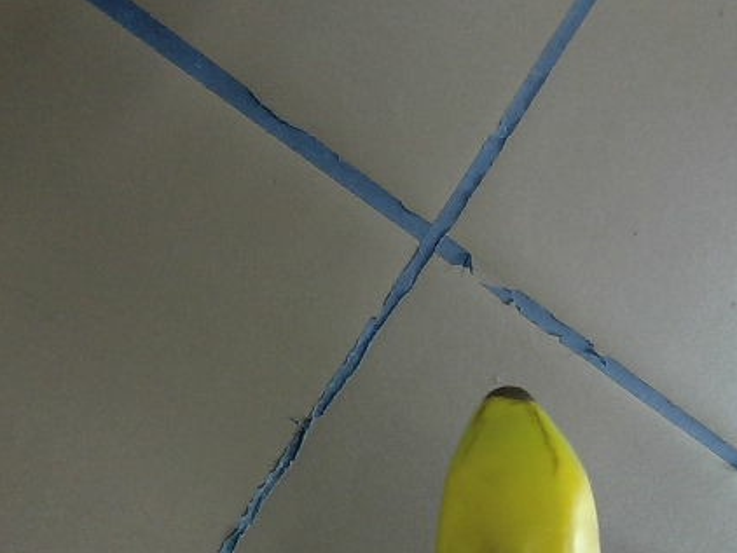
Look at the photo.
<question>Estimate the distance from the camera to the spot at column 491, row 159.</question>
<answer>roughly 15.6 in</answer>
<question>Give me the range from the camera to the spot at column 341, row 184.</question>
<answer>roughly 14.5 in</answer>
<question>What depth does the camera see the spot at column 14, row 360 at?</question>
<answer>roughly 13.1 in</answer>
<question>Can you tell me which is farther away, the spot at column 213, row 295 or the spot at column 531, row 466?</question>
<answer>the spot at column 213, row 295</answer>
<question>please estimate depth for the spot at column 622, row 63</question>
<answer>roughly 16.3 in</answer>
<question>From where this photo was taken, how far away is the spot at column 259, row 257?</question>
<answer>roughly 14.2 in</answer>
